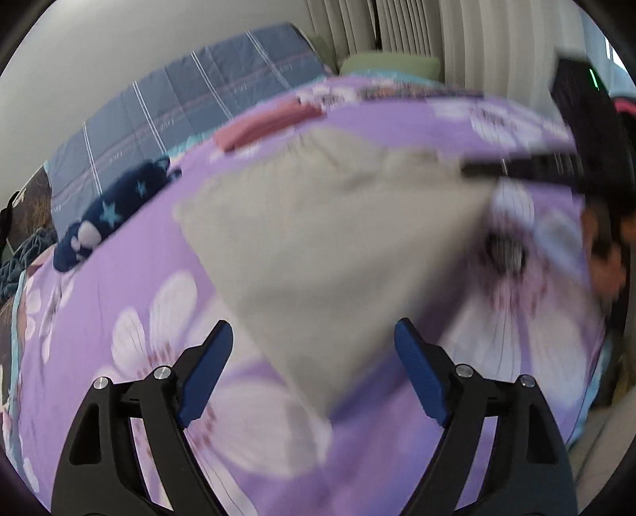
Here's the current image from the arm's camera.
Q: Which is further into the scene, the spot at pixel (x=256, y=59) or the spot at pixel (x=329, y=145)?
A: The spot at pixel (x=256, y=59)
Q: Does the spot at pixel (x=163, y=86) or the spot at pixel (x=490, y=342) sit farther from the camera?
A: The spot at pixel (x=163, y=86)
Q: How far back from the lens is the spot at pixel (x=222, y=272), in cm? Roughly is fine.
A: 21 cm
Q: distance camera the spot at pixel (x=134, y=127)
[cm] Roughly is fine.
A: 70 cm
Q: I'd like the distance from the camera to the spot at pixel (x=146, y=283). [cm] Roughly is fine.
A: 24 cm
